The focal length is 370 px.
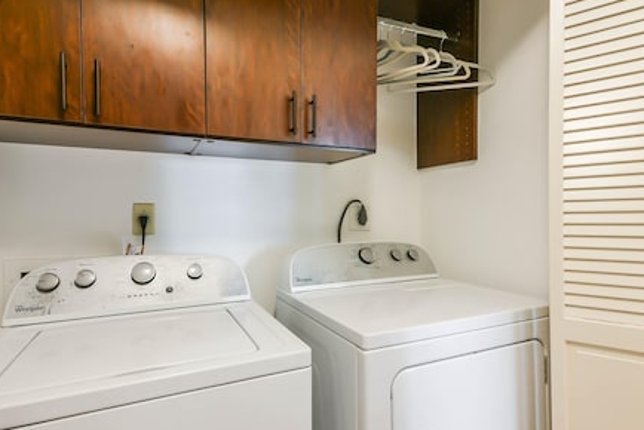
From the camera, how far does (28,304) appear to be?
1151mm

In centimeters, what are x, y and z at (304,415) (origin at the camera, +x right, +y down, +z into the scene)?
(-4, 50, 92)

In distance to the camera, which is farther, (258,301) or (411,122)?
(411,122)

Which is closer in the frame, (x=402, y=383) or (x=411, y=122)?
(x=402, y=383)

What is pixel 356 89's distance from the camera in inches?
56.6

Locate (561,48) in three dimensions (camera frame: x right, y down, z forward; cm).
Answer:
(76, -53, 118)

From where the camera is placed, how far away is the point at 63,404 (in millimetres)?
715

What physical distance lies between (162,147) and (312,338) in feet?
3.01

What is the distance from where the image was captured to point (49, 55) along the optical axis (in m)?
1.02

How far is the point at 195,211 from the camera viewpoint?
1.64 metres

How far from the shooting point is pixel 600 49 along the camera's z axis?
110 centimetres

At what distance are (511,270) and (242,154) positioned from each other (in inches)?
50.8

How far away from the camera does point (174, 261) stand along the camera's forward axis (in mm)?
1374

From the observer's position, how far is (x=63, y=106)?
103cm

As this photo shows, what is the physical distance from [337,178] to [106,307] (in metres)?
1.17

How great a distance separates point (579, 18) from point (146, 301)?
1.65 m

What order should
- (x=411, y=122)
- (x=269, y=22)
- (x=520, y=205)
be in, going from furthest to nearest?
(x=411, y=122)
(x=520, y=205)
(x=269, y=22)

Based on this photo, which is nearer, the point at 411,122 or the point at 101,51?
the point at 101,51

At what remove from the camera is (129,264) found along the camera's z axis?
1320 mm

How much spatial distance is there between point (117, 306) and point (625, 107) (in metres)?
1.65

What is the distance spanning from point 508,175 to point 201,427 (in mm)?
1538

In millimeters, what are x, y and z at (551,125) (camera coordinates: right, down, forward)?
(745, -291, 1214)

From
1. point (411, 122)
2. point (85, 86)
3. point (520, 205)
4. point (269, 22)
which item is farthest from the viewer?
point (411, 122)
